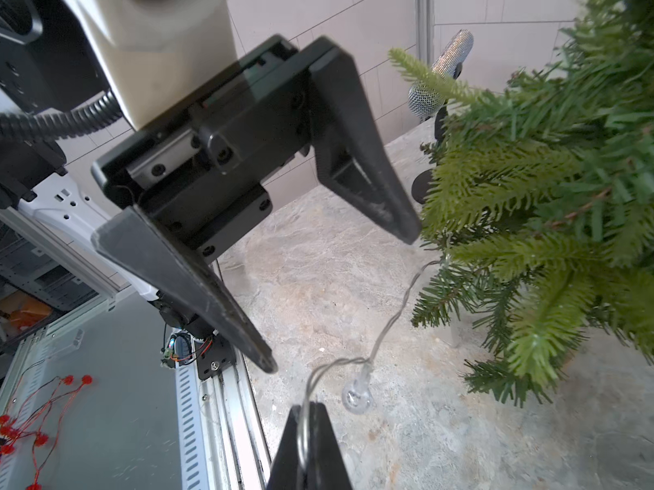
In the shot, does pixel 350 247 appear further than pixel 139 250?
Yes

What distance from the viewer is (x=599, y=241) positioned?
0.480 ft

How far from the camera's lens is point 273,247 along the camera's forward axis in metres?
0.67

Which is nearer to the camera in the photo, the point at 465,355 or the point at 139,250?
the point at 139,250

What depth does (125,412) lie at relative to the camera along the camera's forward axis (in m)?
0.47

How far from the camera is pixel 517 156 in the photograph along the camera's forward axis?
16.0 cm

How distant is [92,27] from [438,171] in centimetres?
16.0

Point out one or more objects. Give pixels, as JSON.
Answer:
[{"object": "string lights", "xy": [358, 397]}]

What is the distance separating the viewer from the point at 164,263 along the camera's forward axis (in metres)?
0.11

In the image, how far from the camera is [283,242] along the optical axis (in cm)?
67.3

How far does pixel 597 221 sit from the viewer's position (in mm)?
146

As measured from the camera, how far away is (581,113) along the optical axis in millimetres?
149

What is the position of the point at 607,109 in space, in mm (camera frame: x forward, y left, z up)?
(141, -129, 58)

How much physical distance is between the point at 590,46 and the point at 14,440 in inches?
37.51

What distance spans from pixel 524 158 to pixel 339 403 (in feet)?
1.19

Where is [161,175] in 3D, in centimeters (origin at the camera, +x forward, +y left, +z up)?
(12.4, 7.7, 3.0)

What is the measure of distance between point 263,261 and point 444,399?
44.5 cm

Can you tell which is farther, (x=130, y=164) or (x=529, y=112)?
(x=529, y=112)
